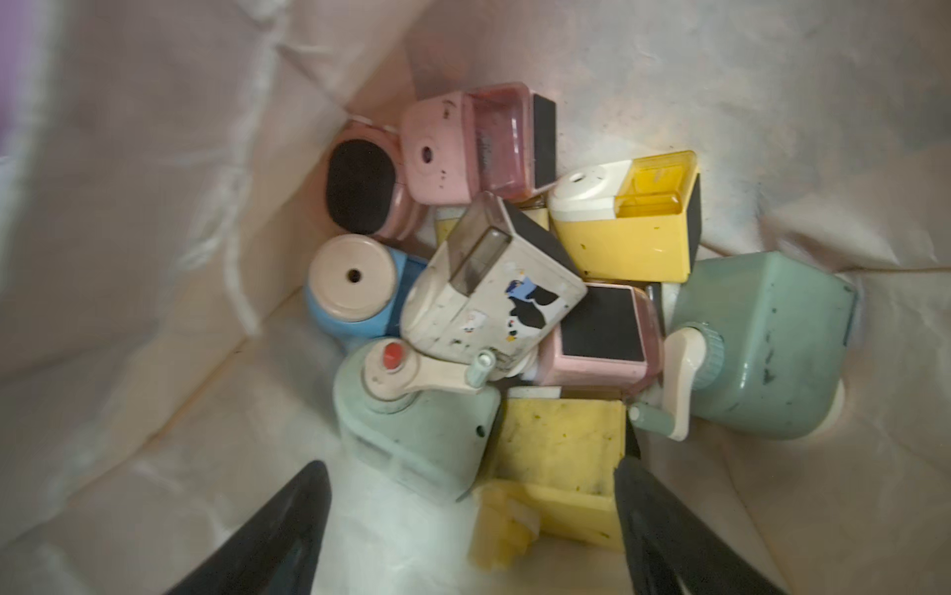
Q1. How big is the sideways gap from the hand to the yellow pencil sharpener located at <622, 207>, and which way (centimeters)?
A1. right by 8.5 centimeters

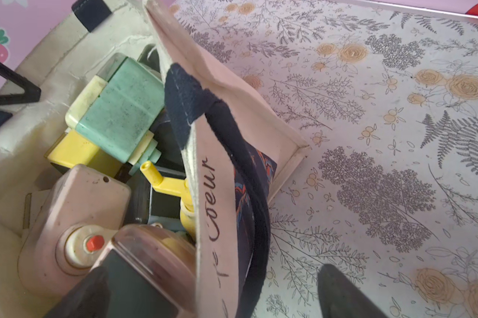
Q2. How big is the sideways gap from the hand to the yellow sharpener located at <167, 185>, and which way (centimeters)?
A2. left by 3.9 centimeters

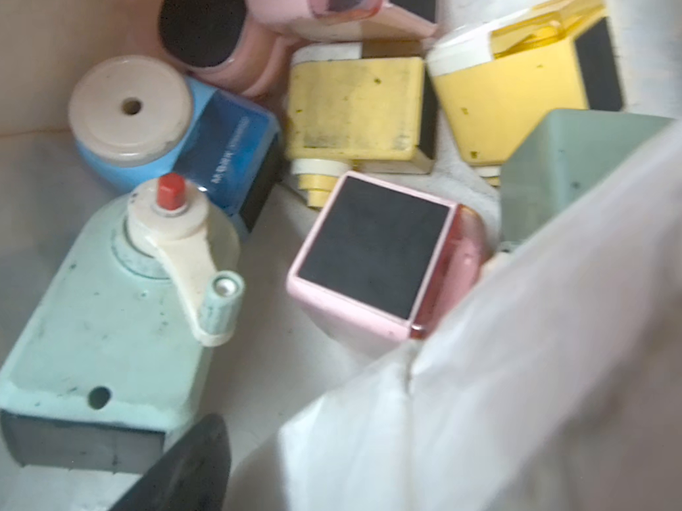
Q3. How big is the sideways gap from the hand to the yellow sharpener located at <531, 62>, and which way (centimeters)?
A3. right by 5.0 centimeters

